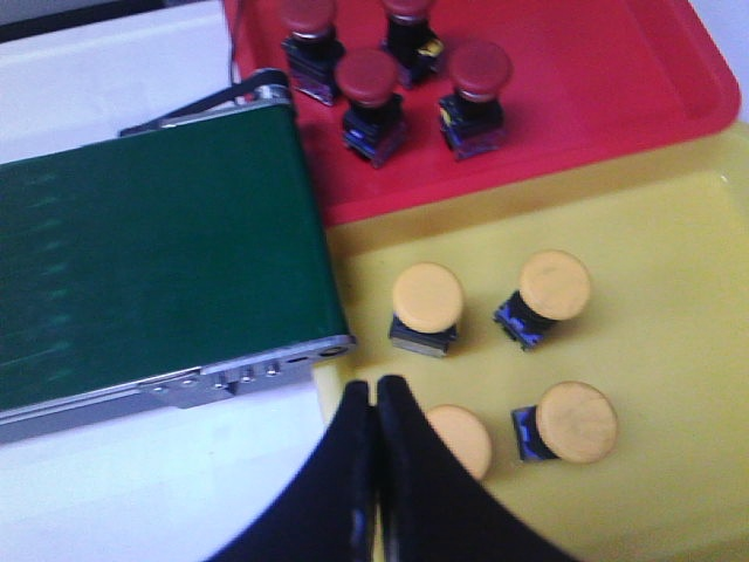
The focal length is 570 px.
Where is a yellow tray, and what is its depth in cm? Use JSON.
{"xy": [657, 221], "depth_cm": 38.9}
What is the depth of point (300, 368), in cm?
32.4
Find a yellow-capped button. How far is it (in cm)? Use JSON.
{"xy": [555, 280], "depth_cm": 30.1}
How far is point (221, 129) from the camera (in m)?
0.35
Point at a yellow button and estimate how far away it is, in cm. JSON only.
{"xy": [427, 293], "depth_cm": 29.7}
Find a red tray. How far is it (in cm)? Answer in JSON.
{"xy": [617, 76], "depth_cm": 43.5}
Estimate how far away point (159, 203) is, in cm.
33.1
